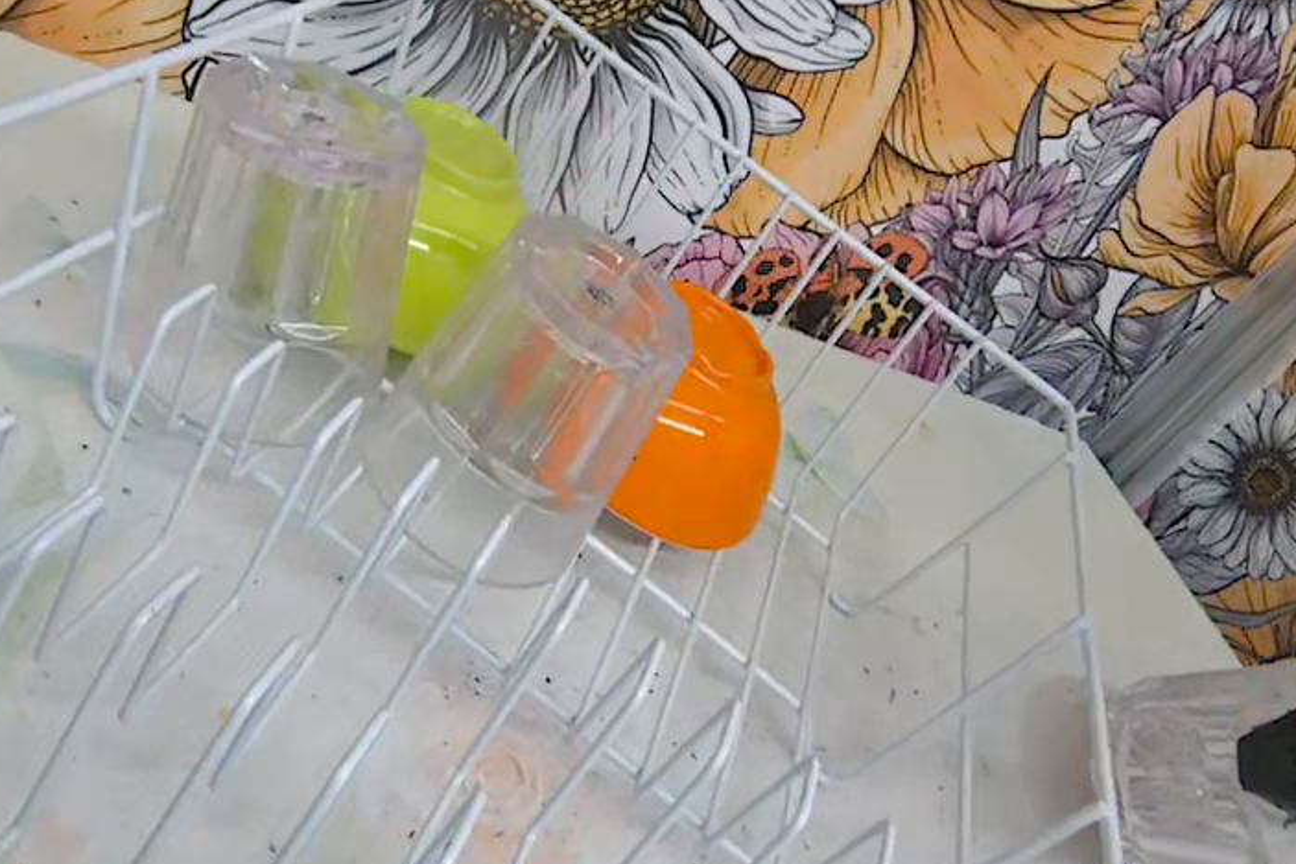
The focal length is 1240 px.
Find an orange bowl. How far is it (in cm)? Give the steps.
Position in the image: (695, 483)
Edge pixels: (676, 543), (744, 317)
Size in the image = √((744 − 676)² + (543 − 317)²) = 236 px
Physical size ≈ 9.1 cm
Depth = focal length × physical size / size in the image = 1240 × 9.1 / 236 = 47.8 cm
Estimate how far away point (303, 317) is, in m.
0.374
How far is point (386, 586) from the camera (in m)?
0.418
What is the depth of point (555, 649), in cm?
44.1
